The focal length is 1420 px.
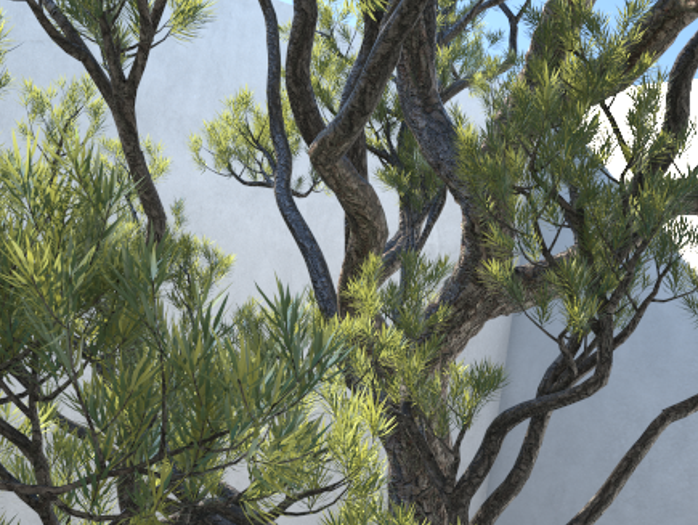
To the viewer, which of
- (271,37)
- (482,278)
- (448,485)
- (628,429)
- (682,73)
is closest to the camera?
(448,485)

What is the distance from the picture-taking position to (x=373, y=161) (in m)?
6.07

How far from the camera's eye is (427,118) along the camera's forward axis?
7.44 ft

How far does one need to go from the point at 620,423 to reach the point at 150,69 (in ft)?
8.04

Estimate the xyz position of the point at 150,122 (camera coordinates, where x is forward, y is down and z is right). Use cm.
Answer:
(537, -52, -74)

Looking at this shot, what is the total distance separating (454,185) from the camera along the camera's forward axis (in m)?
2.24

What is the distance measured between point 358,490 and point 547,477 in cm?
511

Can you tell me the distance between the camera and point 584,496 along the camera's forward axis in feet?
20.1

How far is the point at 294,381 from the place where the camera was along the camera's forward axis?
689 mm

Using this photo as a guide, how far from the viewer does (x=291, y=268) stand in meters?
5.80

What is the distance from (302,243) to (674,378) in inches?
143

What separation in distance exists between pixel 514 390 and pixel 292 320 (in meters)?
5.94

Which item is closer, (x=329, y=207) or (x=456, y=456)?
(x=456, y=456)

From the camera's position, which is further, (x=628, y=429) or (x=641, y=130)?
(x=628, y=429)

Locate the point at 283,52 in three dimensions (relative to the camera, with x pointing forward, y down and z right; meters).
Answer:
(5.76, -0.83, -0.26)

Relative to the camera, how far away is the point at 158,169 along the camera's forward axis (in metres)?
2.97

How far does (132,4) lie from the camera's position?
1.36 metres

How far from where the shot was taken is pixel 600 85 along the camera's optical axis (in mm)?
1797

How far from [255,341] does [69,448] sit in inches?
21.8

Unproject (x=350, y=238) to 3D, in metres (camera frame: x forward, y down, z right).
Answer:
(2.10, -0.03, 0.00)

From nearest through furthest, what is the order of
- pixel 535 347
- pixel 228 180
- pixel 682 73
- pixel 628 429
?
1. pixel 682 73
2. pixel 228 180
3. pixel 628 429
4. pixel 535 347

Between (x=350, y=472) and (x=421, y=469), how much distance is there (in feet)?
3.75

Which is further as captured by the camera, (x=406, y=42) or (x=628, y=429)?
(x=628, y=429)
